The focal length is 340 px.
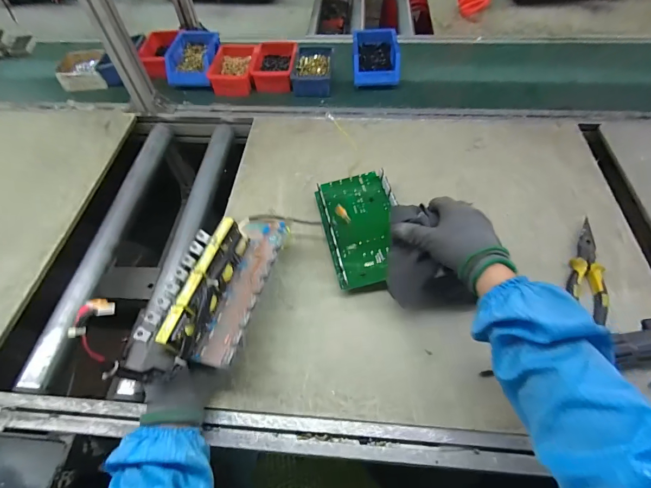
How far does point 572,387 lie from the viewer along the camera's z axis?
0.284 metres

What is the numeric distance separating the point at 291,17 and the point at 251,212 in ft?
2.681

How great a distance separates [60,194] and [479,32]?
1125 mm

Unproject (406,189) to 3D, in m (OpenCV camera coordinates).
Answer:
(0.152, -0.103, 0.646)

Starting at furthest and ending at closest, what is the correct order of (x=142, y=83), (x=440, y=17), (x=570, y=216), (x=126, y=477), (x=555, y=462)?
(x=440, y=17) → (x=142, y=83) → (x=570, y=216) → (x=126, y=477) → (x=555, y=462)

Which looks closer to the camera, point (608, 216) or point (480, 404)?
point (480, 404)

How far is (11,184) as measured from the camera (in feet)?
2.230

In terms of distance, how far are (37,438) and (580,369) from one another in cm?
59.6

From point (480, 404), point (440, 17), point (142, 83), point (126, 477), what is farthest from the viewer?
point (440, 17)

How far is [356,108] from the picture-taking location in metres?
0.797

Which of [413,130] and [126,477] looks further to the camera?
[413,130]

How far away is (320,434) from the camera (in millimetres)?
428

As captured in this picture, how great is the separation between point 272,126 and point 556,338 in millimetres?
663

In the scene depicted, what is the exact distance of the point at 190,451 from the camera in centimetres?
36.1

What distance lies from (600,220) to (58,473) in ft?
2.800

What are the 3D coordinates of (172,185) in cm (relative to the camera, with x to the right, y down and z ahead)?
(-48.7, -18.6, 109.1)

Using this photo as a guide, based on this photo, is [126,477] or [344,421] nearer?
[126,477]

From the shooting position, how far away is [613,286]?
516 millimetres

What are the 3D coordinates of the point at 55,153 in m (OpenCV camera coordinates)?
(-0.579, -0.195, 0.735)

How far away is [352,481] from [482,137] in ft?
2.335

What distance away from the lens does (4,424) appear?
1.460 ft

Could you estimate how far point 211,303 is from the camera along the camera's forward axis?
0.433 m

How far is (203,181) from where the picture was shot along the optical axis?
691 mm
